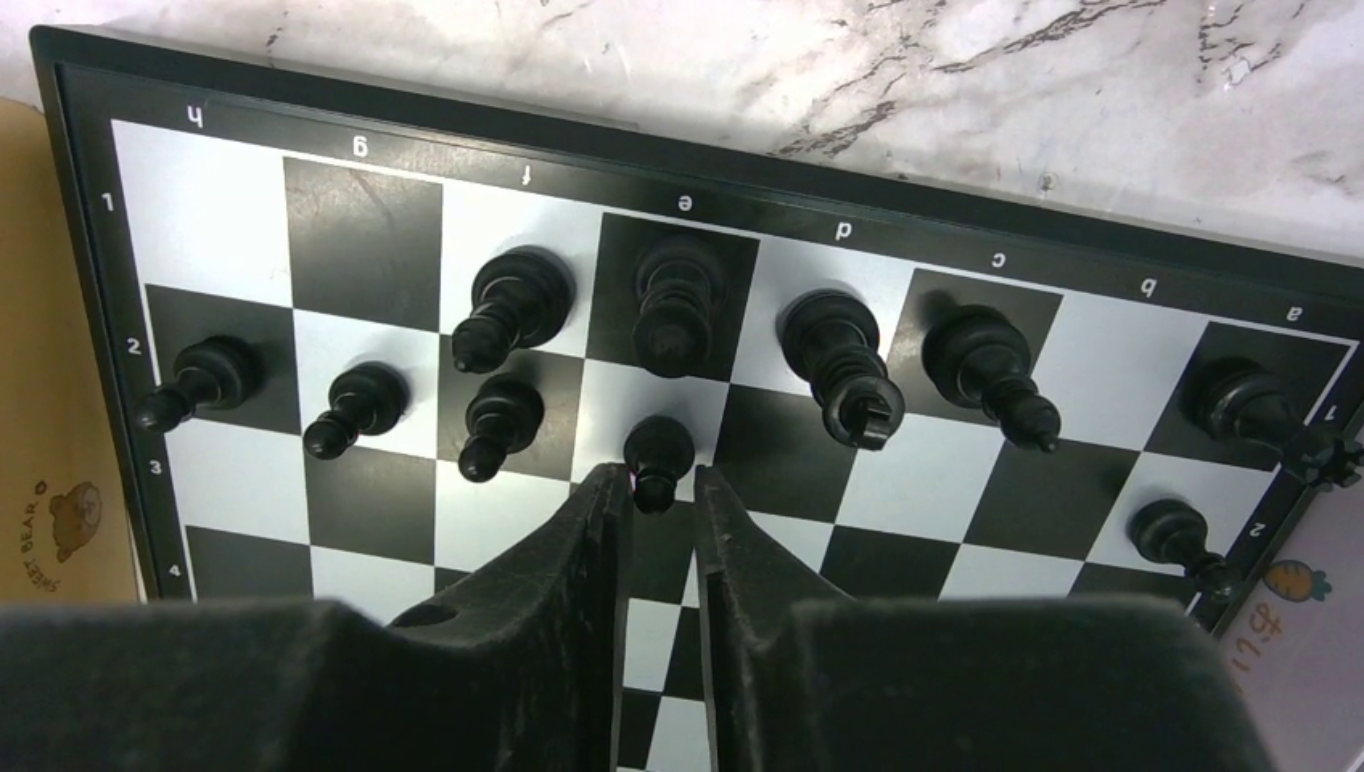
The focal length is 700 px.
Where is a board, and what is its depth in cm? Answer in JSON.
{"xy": [296, 201], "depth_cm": 13.9}
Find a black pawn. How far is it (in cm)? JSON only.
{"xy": [214, 365], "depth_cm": 14.8}
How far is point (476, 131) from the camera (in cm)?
13.2
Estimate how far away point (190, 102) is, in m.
0.13
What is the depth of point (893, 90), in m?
0.14
